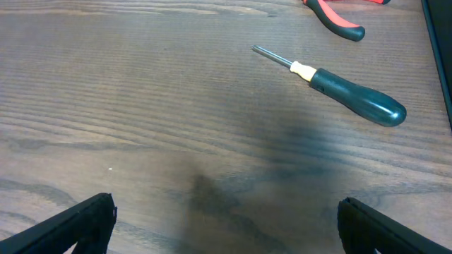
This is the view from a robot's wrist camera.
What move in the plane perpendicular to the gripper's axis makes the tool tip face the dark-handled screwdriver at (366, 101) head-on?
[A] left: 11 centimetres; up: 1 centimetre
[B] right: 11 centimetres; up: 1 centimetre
[B]
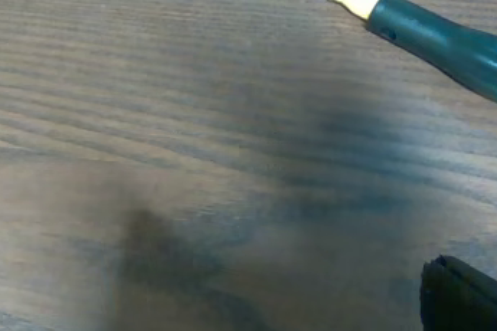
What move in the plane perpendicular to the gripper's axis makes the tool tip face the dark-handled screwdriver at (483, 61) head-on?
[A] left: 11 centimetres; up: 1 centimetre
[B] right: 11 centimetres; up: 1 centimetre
[B]
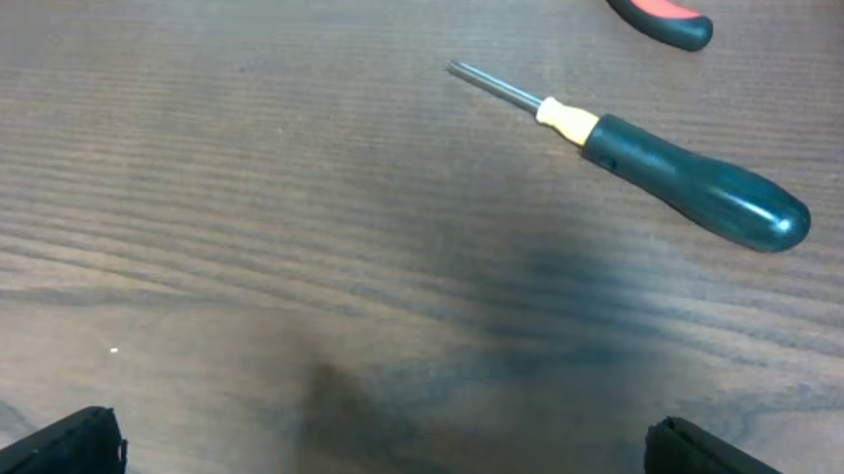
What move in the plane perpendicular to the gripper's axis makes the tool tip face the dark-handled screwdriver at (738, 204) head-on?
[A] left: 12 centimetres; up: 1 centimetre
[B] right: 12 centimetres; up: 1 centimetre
[B]
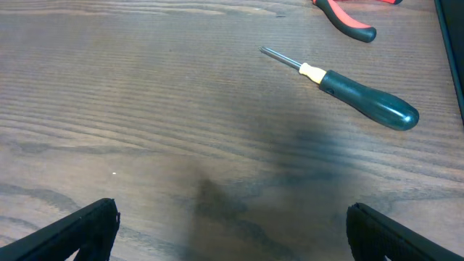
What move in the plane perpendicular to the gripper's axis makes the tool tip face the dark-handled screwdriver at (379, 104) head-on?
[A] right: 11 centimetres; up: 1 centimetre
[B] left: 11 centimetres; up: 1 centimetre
[A]
